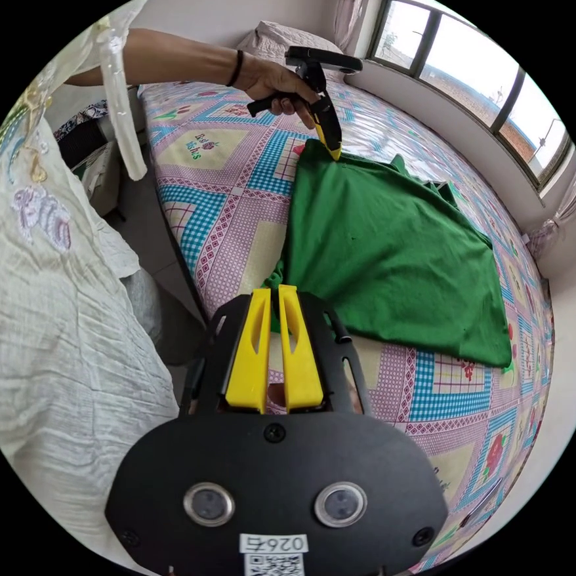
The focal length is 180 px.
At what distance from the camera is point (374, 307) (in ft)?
0.49

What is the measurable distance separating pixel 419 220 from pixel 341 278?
16.0 centimetres

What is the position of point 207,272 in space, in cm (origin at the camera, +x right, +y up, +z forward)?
(-6.7, 1.3, 14.5)

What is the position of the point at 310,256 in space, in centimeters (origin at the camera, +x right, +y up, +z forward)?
(1.9, 2.6, 15.5)

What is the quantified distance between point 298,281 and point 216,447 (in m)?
0.12

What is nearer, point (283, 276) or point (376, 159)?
point (283, 276)

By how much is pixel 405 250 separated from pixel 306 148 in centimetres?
19.1

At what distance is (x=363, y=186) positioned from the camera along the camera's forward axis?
20.2cm

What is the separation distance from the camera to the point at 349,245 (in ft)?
0.54

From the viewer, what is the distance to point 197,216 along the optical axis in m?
0.16

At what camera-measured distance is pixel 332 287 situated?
147 mm

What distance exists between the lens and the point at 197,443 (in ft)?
0.12

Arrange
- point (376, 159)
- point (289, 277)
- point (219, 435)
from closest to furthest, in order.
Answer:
point (219, 435) → point (289, 277) → point (376, 159)

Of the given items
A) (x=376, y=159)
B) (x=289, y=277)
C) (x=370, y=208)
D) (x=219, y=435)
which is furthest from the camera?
(x=376, y=159)

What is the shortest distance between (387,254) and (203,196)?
20.1 centimetres

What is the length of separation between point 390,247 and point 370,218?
39 millimetres

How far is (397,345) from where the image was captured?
0.14 metres

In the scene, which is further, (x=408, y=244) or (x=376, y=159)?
(x=376, y=159)

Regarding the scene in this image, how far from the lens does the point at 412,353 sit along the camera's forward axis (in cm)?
14.4

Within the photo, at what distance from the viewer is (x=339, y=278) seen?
14.9 centimetres

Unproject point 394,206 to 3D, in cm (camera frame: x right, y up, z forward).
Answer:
(13.5, 10.1, 19.8)

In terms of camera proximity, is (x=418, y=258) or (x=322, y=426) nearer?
(x=322, y=426)
